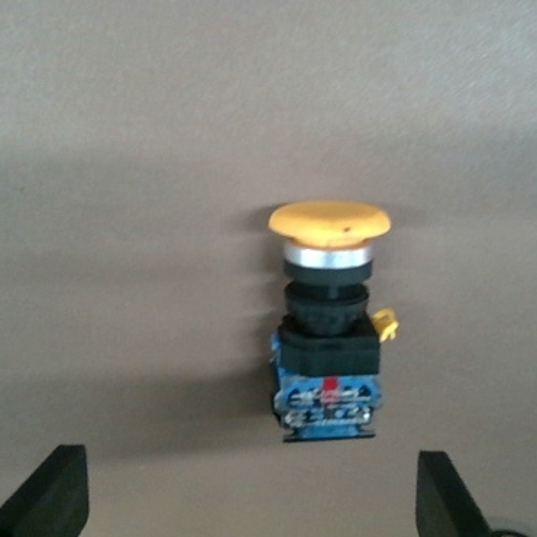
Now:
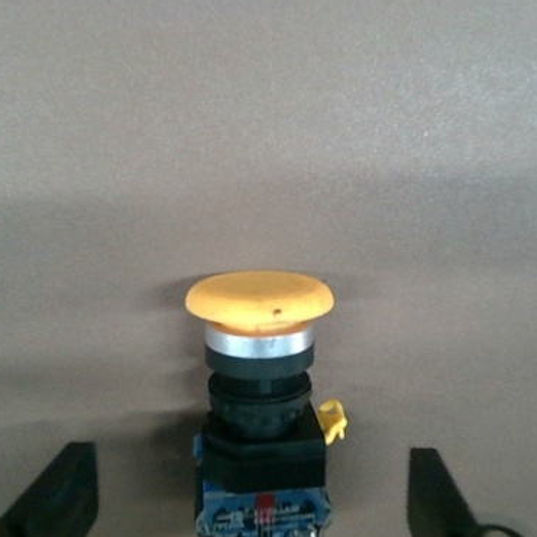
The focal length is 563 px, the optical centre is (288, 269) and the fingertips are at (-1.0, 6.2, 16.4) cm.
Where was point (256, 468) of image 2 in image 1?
[324, 358]
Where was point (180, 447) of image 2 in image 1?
[258, 345]
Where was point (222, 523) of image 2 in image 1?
[295, 401]
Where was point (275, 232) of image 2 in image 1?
[341, 169]
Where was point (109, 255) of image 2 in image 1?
[199, 189]
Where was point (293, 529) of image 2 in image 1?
[351, 408]
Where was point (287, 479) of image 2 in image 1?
[348, 368]
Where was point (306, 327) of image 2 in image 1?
[367, 245]
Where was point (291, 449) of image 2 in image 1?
[353, 343]
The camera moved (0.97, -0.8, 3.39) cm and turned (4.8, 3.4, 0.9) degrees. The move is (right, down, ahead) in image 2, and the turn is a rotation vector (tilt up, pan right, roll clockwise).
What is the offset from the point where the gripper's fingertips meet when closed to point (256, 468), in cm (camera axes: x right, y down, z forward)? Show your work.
Same point in image 1: (324, 358)
Lens distortion: small
Without the rotation = (324, 358) rotated by (-4.8, -3.4, -0.9) degrees = (293, 407)
Parallax in y = 407 - 468 = -61 px
Pixels from centre = 407 - 269 = 138 px
Depth = (focal length × move down - pixels from centre × move ahead) / parallax = (563 × (-0.8) - 138 × 3.39) / (-61) = (-450.4 - 467.82) / (-61) = -918.22 / (-61) = 15.1 cm
Right of the camera = (x - centre x) × depth / focal length = (256 - 288) × 15.1 / 563 = -0.9 cm
Down from the camera = (y - centre y) × depth / focal length = (468 - 269) × 15.1 / 563 = 5.3 cm
Offset = (right, down, depth) - fingertips = (-0.9, 5.3, 15.1) - (-1.0, 6.2, 16.4) = (0.1, -0.9, -1.3) cm
Between the fingers? maybe
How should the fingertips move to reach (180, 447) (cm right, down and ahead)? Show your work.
Same point in image 1: (258, 345)
Lens distortion: small
Without the rotation = (258, 345) rotated by (-4.8, -3.4, -0.9) degrees = (225, 395)
Parallax in y = 395 - 447 = -52 px
Pixels from centre = 395 - 269 = 126 px
Depth = (focal length × move down - pixels from centre × move ahead) / parallax = (563 × (-0.8) - 126 × 3.39) / (-52) = (-450.4 - 427.14) / (-52) = -877.54 / (-52) = 16.9 cm
Right of the camera = (x - centre x) × depth / focal length = (180 - 288) × 16.9 / 563 = -3.2 cm
Down from the camera = (y - centre y) × depth / focal length = (447 - 269) × 16.9 / 563 = 5.3 cm
Offset = (right, down, depth) - fingertips = (-3.2, 5.3, 16.9) - (-1.0, 6.2, 16.4) = (-2.2, -0.9, 0.5) cm
Between the fingers? maybe
